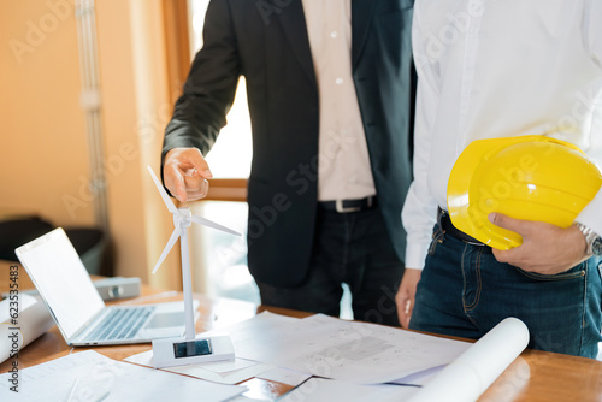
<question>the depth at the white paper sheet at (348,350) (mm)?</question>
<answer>1419mm</answer>
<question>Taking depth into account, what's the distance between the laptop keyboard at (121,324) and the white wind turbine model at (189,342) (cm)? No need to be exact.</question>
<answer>22cm</answer>
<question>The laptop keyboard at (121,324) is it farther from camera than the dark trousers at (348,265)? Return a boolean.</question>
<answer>False</answer>
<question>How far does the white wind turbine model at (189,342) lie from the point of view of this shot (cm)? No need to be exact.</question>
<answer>144cm</answer>
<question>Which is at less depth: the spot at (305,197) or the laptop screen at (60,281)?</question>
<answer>The laptop screen at (60,281)</answer>
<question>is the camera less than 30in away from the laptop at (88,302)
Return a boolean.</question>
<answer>False</answer>
